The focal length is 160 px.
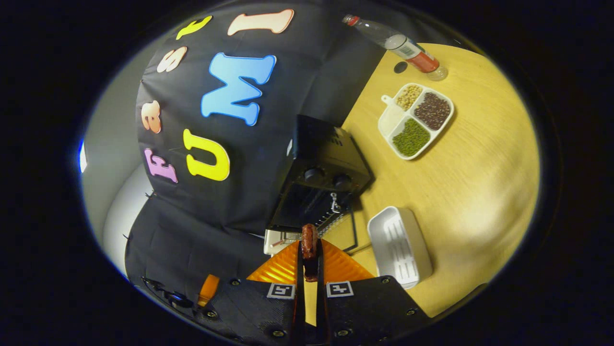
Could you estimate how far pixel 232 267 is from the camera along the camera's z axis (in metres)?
0.985

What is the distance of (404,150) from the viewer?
0.234 meters

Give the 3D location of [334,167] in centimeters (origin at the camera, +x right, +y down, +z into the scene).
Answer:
(4.9, -1.8, 28.2)

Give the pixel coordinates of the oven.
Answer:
(322, 190)

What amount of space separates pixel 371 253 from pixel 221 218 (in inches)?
40.42

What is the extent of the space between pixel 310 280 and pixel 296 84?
578 millimetres

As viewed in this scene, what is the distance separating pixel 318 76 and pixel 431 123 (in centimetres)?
41.0

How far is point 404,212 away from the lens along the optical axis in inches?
7.36

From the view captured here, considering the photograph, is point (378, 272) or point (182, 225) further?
point (182, 225)

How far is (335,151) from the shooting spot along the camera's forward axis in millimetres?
319

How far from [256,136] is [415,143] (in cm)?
57.8

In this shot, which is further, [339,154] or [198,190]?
[198,190]

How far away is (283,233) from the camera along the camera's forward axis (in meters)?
0.683

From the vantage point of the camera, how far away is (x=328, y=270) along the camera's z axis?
8.3 centimetres

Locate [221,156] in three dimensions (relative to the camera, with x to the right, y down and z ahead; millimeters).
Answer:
(-428, -111, 674)

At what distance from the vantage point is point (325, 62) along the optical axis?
1.223 feet

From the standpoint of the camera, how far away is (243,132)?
23.38 inches

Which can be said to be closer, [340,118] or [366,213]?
[366,213]
